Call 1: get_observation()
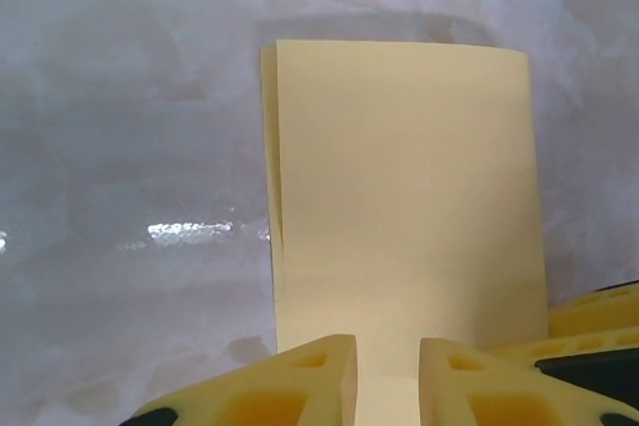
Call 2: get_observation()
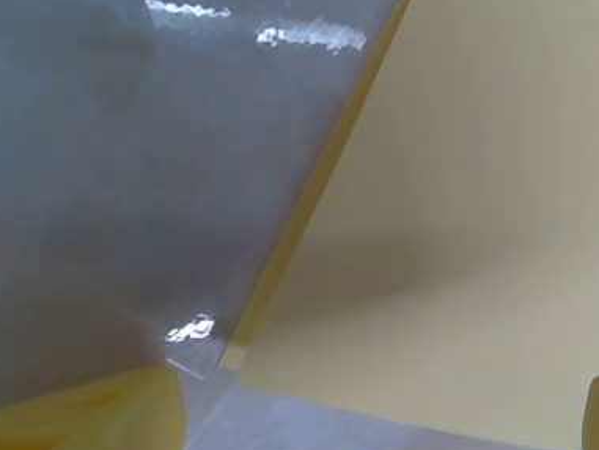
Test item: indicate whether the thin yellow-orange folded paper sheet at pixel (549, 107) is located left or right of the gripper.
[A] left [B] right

B

